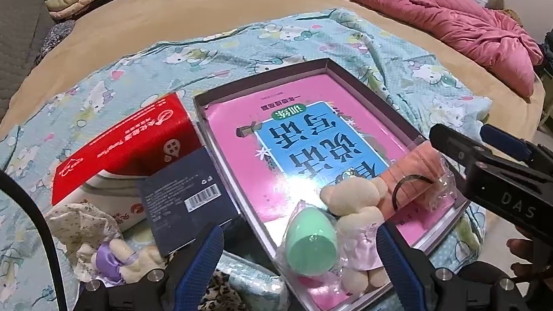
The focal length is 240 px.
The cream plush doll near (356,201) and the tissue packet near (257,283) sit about 4.2in from each other.
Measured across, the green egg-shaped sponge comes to 1.5in.
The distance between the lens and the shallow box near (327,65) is 14.5in.
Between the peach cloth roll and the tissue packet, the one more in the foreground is the tissue packet.
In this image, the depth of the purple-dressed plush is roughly 6.0in.
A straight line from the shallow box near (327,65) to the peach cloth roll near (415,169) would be 9.4in long.
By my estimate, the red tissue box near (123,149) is 6.7in from the camera.
